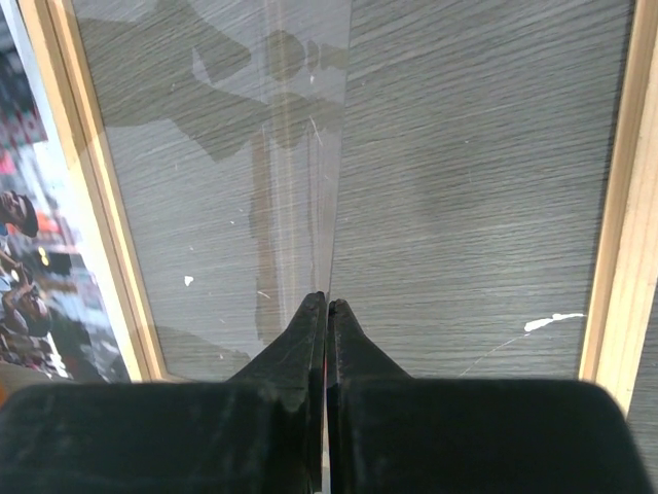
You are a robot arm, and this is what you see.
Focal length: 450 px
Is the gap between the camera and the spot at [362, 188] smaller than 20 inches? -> Yes.
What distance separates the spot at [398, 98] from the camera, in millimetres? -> 206 millimetres.
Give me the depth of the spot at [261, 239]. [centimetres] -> 27.3 centimetres.
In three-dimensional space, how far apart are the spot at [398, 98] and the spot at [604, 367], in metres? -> 0.153 metres.
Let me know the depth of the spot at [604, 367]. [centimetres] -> 19.4 centimetres.
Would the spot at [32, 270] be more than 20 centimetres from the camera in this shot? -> Yes.
